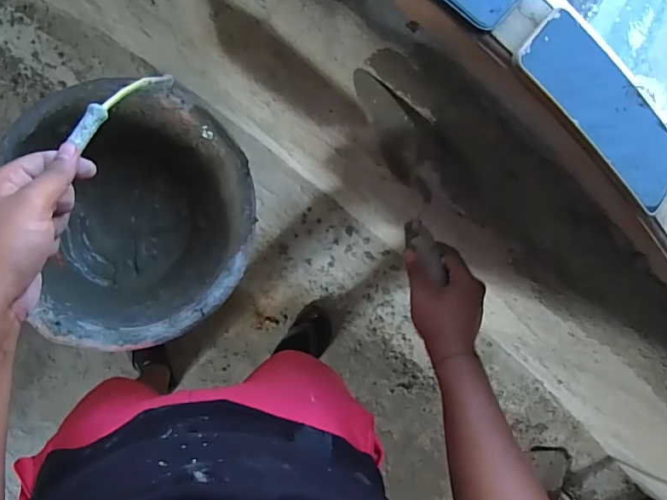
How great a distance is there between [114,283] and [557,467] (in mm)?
1394

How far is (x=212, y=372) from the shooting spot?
1.300 meters

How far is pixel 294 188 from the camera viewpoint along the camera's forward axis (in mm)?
1286

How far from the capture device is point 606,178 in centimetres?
37.4

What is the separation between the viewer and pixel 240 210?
0.555 m

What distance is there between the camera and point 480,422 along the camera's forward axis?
47.5 centimetres

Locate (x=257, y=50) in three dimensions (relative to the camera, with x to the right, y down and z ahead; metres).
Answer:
(-0.099, -0.279, 0.683)

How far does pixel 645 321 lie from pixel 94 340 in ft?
1.984

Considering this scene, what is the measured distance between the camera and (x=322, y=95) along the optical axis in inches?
27.32

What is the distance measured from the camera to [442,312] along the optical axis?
1.800 ft

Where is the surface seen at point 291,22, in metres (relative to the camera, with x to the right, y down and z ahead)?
(-0.042, -0.252, 0.538)

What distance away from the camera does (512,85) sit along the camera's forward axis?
0.372 meters

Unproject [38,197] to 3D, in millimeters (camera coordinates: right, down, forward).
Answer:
(-177, -39, 284)

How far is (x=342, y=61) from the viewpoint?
553 millimetres

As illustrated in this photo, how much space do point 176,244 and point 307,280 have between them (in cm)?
68.9
